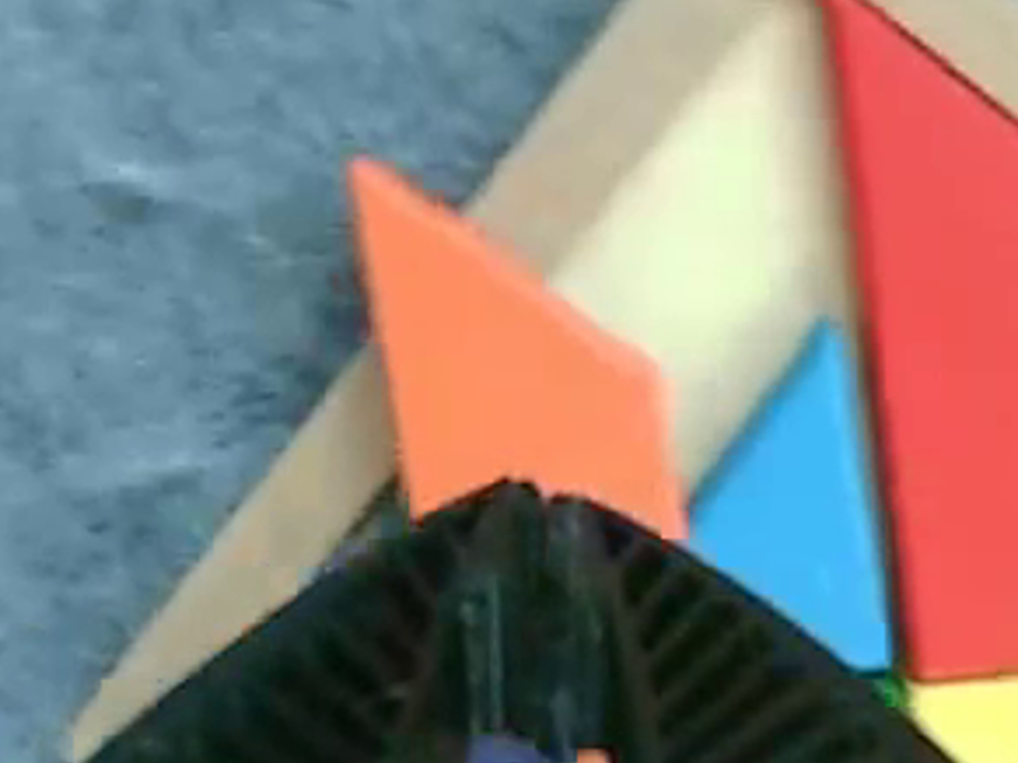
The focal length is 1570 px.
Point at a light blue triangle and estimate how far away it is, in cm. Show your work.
Location: (788, 526)
Opposite edges: (694, 525), (873, 493)
Size in the image = sqrt((873 - 694)^2 + (525 - 493)^2) = 182 px
Physical size ≈ 1.8 cm
Depth = focal length * physical size / size in the image = 1570 * 1.8 / 182 = 15.5 cm
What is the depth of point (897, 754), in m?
0.10
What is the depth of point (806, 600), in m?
0.15
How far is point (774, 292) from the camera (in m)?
0.16
